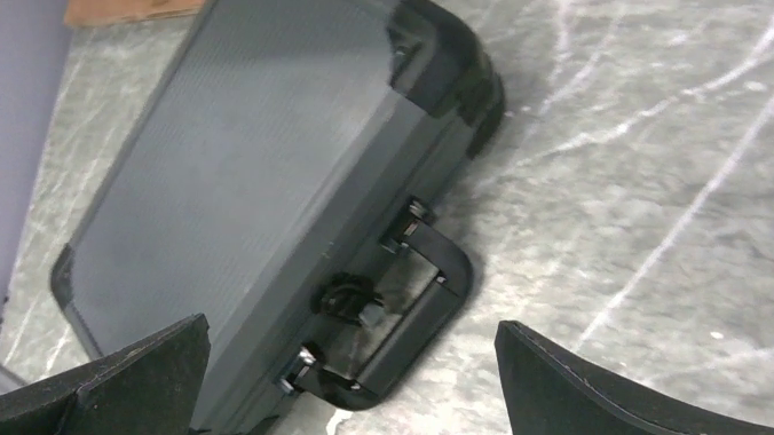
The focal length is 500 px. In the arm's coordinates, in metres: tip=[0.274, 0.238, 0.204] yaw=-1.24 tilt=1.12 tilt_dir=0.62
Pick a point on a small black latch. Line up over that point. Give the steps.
Small black latch: pixel (347, 299)
Going straight down, the gripper lands at: (515, 342)
Gap right in the picture ≈ -0.089 m
Gap up in the picture ≈ 0.026 m
Picture right, in the arm's axes = (cos(yaw), sin(yaw)) = (cos(-1.24), sin(-1.24)) = (0.325, -0.946)
Picture up, in the arm's axes = (-sin(yaw), cos(yaw)) = (0.946, 0.325)
Move = gap right · picture right + gap up · picture up = -0.089 · (0.325, -0.946) + 0.026 · (0.946, 0.325) = (-0.004, 0.093) m
New position = tip + move = (0.274, 0.238) + (-0.004, 0.093) = (0.270, 0.331) m
Distance to move = √((-0.004)² + 0.093²) = 0.093 m
Lined up already (within 0.02 m)? 0.093 ≥ 0.02, so no
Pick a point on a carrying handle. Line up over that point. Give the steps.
Carrying handle: pixel (354, 395)
Going straight down, the gripper lands at: (515, 342)
Gap right in the picture ≈ -0.103 m
Gap up in the picture ≈ -0.035 m
Picture right, in the arm's axes = (cos(yaw), sin(yaw)) = (cos(-1.24), sin(-1.24)) = (0.325, -0.946)
Picture up, in the arm's axes = (-sin(yaw), cos(yaw)) = (0.946, 0.325)
Move = gap right · picture right + gap up · picture up = -0.103 · (0.325, -0.946) + (-0.035) · (0.946, 0.325) = (-0.067, 0.086) m
New position = tip + move = (0.274, 0.238) + (-0.067, 0.086) = (0.207, 0.324) m
Distance to move = √((-0.067)² + 0.086²) = 0.109 m
Lined up already (within 0.02 m)? 0.109 ≥ 0.02, so no
